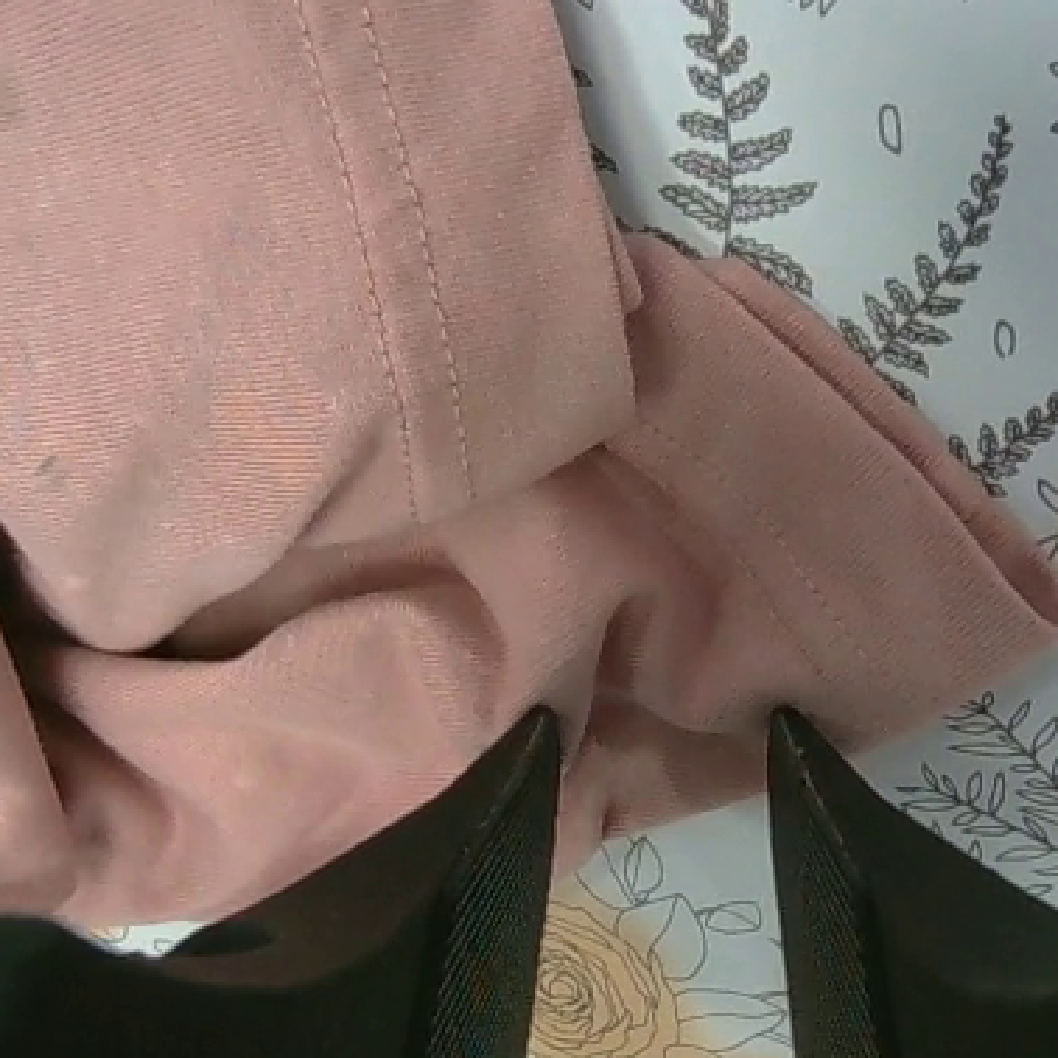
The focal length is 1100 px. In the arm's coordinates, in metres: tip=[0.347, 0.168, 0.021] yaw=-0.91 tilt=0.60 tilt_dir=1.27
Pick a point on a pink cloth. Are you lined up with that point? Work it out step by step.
Pink cloth: at (256, 438)
Spot straight below the gripper: (663, 728)
Gap right in the picture ≈ -0.040 m
Gap up in the picture ≈ 0.043 m
Picture right, in the arm's axes = (cos(yaw), sin(yaw)) = (cos(-0.91), sin(-0.91)) = (0.614, -0.790)
Picture up, in the arm's axes = (-sin(yaw), cos(yaw)) = (0.790, 0.614)
Move = gap right * picture right + gap up * picture up = -0.040 * (0.614, -0.790) + 0.043 * (0.790, 0.614) = (0.009, 0.058) m
Goal = tip + move = (0.347, 0.168) + (0.009, 0.058) = (0.356, 0.226) m
Length of the move = sqrt(0.009^2 + 0.058^2) = 0.059 m
Lined up (within 0.02 m)? 0.059 >= 0.02, so no
